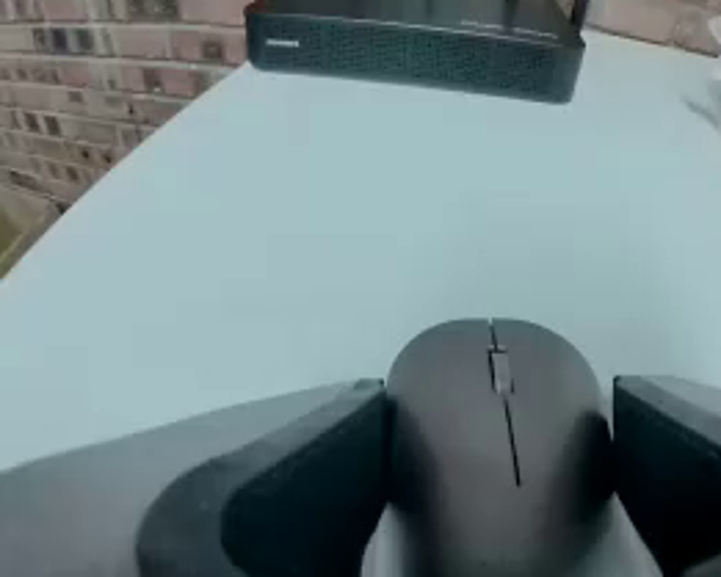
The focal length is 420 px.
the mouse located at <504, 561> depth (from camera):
76 mm
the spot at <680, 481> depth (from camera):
61 mm
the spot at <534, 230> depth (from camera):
176 mm
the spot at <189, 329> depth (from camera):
157 mm
